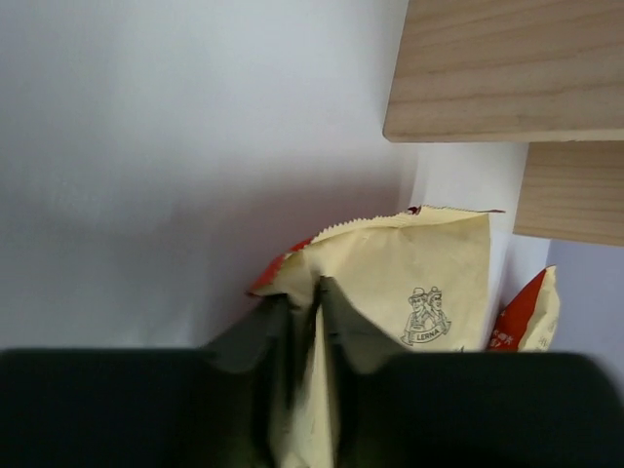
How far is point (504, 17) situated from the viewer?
0.20 metres

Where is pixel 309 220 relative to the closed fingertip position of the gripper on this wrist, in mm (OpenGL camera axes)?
(0, 28, -46)

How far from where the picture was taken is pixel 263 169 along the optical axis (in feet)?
0.55

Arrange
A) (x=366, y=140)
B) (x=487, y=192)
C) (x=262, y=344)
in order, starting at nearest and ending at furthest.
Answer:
1. (x=262, y=344)
2. (x=366, y=140)
3. (x=487, y=192)

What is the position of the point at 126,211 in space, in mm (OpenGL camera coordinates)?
(-62, 9, -124)

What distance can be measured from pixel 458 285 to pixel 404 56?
14.1 centimetres

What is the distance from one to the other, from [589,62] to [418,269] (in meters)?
0.12

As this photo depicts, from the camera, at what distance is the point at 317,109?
0.618 ft

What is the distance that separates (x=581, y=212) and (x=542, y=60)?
385 millimetres

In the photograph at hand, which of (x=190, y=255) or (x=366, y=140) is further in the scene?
(x=366, y=140)

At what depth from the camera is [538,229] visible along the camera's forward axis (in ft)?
1.68

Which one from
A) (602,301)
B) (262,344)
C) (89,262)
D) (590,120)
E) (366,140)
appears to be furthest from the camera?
(602,301)

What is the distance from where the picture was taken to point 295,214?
0.19 metres

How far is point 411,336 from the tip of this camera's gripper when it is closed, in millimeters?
56

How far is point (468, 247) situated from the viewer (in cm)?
20.3

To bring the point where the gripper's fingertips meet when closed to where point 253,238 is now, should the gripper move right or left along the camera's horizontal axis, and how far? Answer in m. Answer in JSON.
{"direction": "left", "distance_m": 0.025}

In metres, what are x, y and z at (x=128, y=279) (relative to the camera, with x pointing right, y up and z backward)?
(-0.063, -0.014, -0.128)

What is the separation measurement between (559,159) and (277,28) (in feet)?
1.61

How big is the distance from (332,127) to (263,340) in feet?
0.47

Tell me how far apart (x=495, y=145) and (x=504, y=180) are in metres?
0.07

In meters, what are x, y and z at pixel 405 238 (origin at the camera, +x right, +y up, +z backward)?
(0.042, 0.000, -0.174)

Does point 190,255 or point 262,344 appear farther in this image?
point 190,255

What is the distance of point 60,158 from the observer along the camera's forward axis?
10.8 cm

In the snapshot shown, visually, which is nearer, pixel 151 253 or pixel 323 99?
pixel 151 253

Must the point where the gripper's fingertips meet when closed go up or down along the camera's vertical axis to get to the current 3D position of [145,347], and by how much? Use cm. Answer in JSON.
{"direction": "down", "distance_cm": 2.0}

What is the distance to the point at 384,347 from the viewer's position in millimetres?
80

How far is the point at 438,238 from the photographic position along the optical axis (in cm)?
18.9
